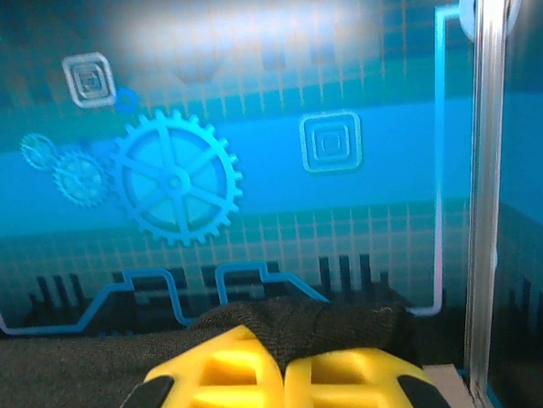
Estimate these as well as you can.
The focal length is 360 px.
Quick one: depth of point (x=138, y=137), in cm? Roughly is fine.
I'd say 73 cm.
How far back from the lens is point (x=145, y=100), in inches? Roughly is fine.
About 28 in from the camera.
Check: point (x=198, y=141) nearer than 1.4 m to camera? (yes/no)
Yes.
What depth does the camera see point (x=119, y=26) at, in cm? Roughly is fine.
Around 66 cm.
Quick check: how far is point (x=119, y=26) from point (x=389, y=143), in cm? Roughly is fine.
That's roughly 55 cm.
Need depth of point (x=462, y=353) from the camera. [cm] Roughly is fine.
Point (x=462, y=353) sits about 79 cm away.
